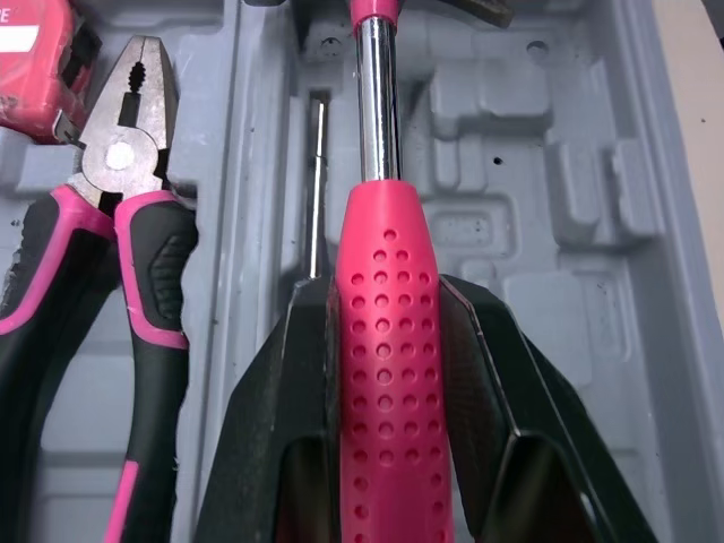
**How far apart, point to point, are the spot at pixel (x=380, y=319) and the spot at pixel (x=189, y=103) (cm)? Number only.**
8.6

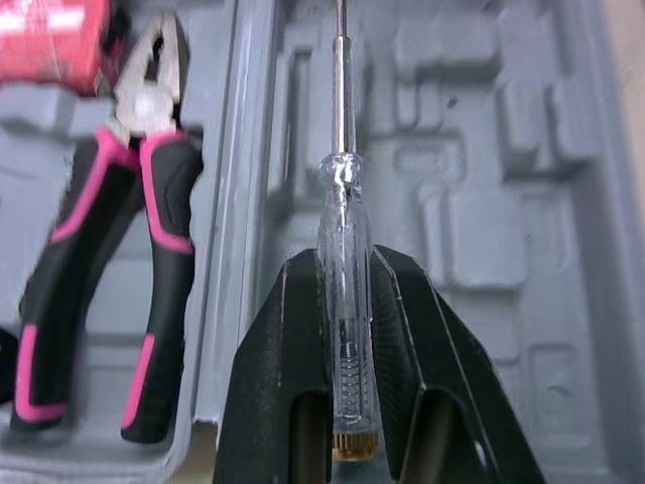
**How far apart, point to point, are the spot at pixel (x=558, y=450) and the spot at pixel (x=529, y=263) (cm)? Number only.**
5.6

